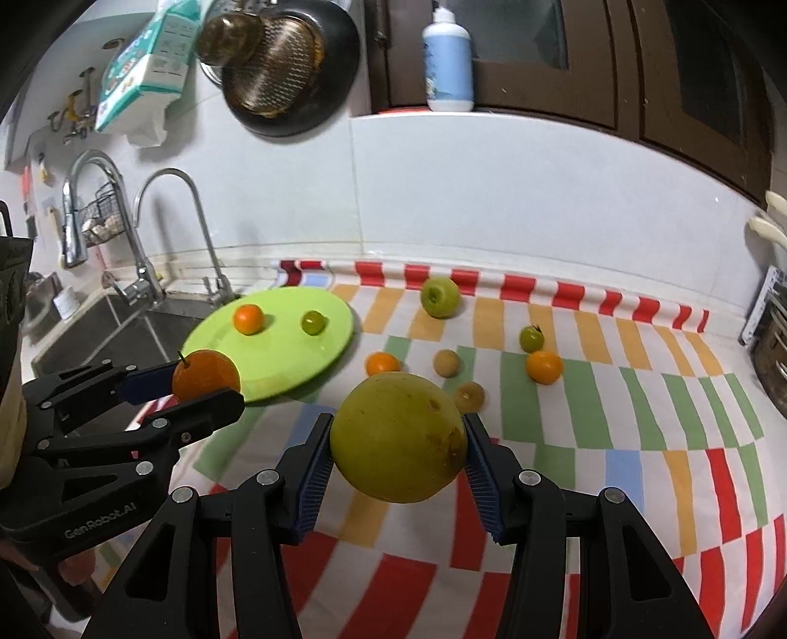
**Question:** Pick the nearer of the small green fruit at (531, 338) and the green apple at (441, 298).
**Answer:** The small green fruit

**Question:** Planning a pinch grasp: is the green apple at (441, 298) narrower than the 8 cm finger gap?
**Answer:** Yes

